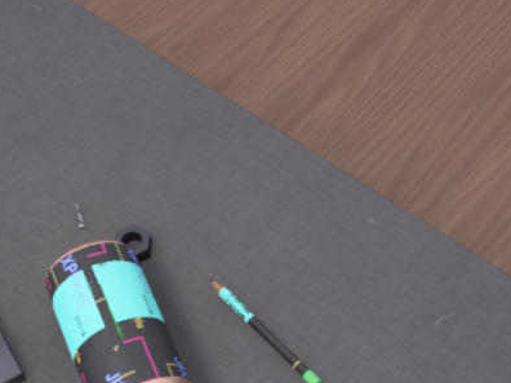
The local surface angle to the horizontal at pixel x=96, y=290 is 3°.
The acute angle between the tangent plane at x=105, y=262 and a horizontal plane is 19°.
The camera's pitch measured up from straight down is 35°.
